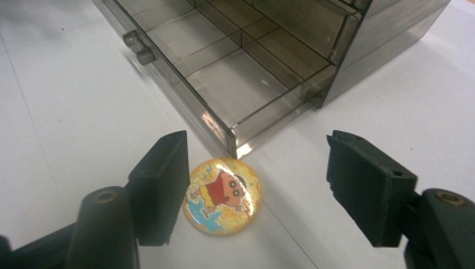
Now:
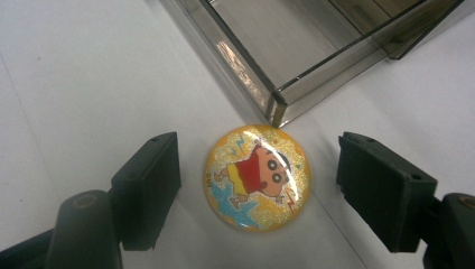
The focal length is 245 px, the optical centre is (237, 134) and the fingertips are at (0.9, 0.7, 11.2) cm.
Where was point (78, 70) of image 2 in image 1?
[90, 127]
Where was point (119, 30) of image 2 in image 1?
[121, 99]
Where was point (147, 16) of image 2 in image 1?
[142, 88]
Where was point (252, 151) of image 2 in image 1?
[218, 175]
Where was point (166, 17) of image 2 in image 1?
[156, 89]
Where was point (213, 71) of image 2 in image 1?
[190, 123]
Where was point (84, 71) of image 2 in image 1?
[94, 127]
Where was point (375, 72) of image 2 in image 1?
[307, 117]
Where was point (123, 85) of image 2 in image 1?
[123, 136]
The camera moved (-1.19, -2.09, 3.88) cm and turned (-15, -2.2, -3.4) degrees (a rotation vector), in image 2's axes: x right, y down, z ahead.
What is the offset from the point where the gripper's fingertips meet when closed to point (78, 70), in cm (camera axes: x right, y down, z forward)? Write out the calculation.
Match in image 1: (90, 127)
Lens distortion: small
With the camera's turn undone = (90, 127) rotated by (15, 2.2, 3.4) degrees = (99, 53)
Shift in x = 99 - 78 = 21 px
Pixels from centre = 99 - 237 = -138 px
Depth = (focal length * move right - pixels from centre * move ahead) / shift = (245 * (-1.19) - (-138) * 3.88) / 21 = (-291.55 - (-535.44)) / 21 = 243.89 / 21 = 11.6 cm
Right of the camera = (x - centre x) * depth / focal length = (78 - 237) * 11.6 / 245 = -7.5 cm
Down from the camera = (y - centre y) * depth / focal length = (70 - 134) * 11.6 / 245 = -3.0 cm
Offset = (right, down, depth) - fingertips = (-7.5, -3.0, 11.6) - (0.9, 0.7, 11.2) = (-8.4, -3.7, 0.4) cm
Is that point where the fingertips would close? no
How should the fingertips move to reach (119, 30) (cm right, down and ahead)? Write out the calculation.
Match in image 1: (121, 99)
Lens distortion: small
With the camera's turn undone = (121, 99) rotated by (15, 2.2, 3.4) degrees = (128, 23)
Shift in x = 128 - 119 = 9 px, too small to triangulate
Depth by eye ~ 12.7 cm
Right of the camera = (x - centre x) * depth / focal length = (119 - 237) * 12.7 / 245 = -6.1 cm
Down from the camera = (y - centre y) * depth / focal length = (30 - 134) * 12.7 / 245 = -5.4 cm
Offset = (right, down, depth) - fingertips = (-6.1, -5.4, 12.7) - (0.9, 0.7, 11.2) = (-7.0, -6.1, 1.5) cm
Is that point where the fingertips would close? no
